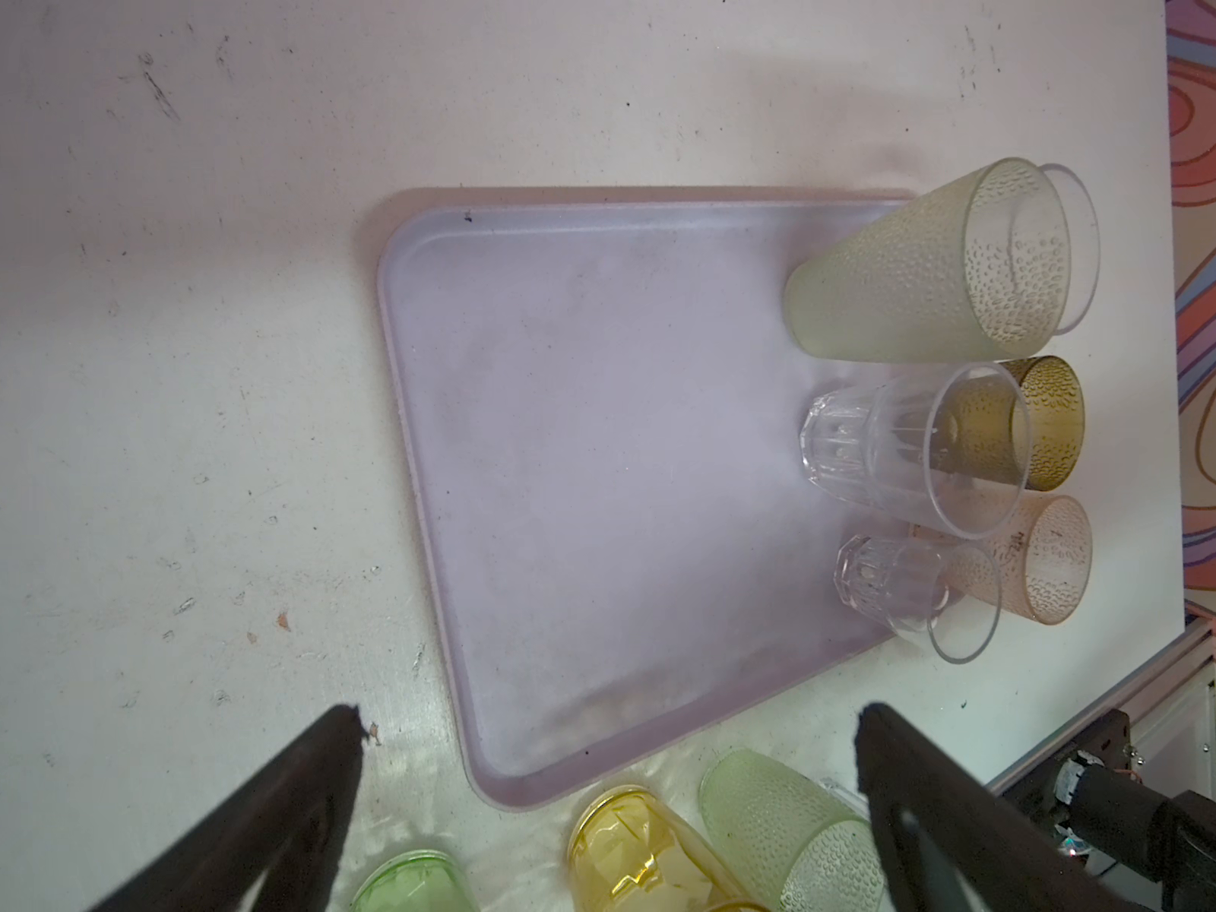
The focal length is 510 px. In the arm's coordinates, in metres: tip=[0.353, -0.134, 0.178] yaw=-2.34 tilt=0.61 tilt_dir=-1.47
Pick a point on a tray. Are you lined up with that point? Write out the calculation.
Tray: at (606, 381)
Where the gripper would land if it went straight down: (465, 559)
Gap right in the image ≈ 0.072 m
Gap up in the image ≈ 0.081 m
Image right, in the arm's axes = (cos(yaw), sin(yaw)) = (cos(-2.34), sin(-2.34)) = (-0.696, -0.718)
Image up, in the arm's axes = (-sin(yaw), cos(yaw)) = (0.718, -0.696)
Move = gap right · image right + gap up · image up = 0.072 · (-0.696, -0.718) + 0.081 · (0.718, -0.696) = (0.008, -0.108) m
Goal = tip + move = (0.353, -0.134) + (0.008, -0.108) = (0.361, -0.242) m
Length of the move = √(0.008² + (-0.108)²) = 0.108 m
Lined up (within 0.02 m)? 0.108 ≥ 0.02, so no
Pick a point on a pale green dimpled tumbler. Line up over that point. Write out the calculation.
Pale green dimpled tumbler: at (789, 837)
Where the gripper would land if it went straight down: (465, 559)
Gap right in the image ≈ 0.141 m
Gap up in the image ≈ -0.127 m
Image right, in the arm's axes = (cos(yaw), sin(yaw)) = (cos(-2.34), sin(-2.34)) = (-0.696, -0.718)
Image up, in the arm's axes = (-sin(yaw), cos(yaw)) = (0.718, -0.696)
Move = gap right · image right + gap up · image up = 0.141 · (-0.696, -0.718) + (-0.127) · (0.718, -0.696) = (-0.189, -0.013) m
Goal = tip + move = (0.353, -0.134) + (-0.189, -0.013) = (0.164, -0.147) m
Length of the move = √((-0.189)² + (-0.013)²) = 0.189 m
Lined up before the move (within 0.02 m)? 0.189 ≥ 0.02, so no
